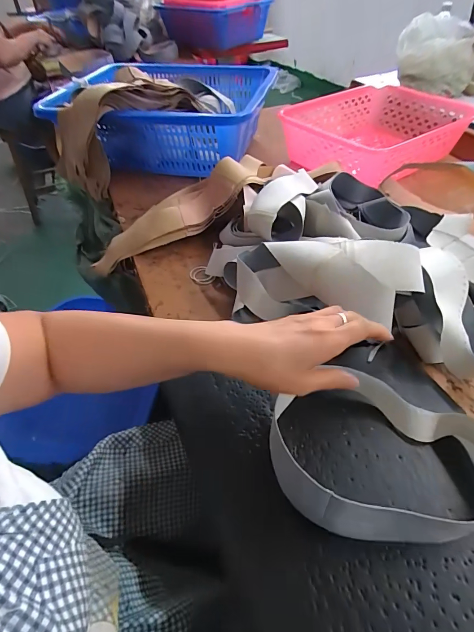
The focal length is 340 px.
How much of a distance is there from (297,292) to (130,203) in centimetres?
49.3

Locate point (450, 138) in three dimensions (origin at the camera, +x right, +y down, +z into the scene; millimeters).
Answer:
(512, -426, 802)

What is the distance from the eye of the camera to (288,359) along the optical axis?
11.67 inches

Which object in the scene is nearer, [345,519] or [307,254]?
[345,519]

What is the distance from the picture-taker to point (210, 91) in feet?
2.94

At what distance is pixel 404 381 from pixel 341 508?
0.660ft

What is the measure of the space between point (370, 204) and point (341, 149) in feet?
0.45

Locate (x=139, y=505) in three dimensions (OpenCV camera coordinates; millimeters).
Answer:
(-127, 246, 454)

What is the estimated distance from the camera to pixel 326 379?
0.32 metres

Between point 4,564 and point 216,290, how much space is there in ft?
1.45

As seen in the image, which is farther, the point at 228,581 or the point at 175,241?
the point at 175,241

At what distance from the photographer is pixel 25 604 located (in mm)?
184

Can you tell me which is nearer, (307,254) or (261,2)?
(307,254)

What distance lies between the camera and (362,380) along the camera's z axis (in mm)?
386

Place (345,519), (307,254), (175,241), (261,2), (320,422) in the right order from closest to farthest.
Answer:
(345,519)
(320,422)
(307,254)
(175,241)
(261,2)

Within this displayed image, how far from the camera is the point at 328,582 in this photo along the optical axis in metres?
0.31

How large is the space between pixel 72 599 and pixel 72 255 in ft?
6.20

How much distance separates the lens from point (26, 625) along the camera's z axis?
0.18 metres

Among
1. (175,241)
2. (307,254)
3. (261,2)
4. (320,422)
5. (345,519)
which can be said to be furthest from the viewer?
(261,2)

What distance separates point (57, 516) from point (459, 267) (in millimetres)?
507

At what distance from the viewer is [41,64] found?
1.43 meters

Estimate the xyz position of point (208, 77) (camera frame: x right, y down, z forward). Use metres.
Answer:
(-0.079, -0.668, 0.944)

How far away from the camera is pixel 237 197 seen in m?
0.63
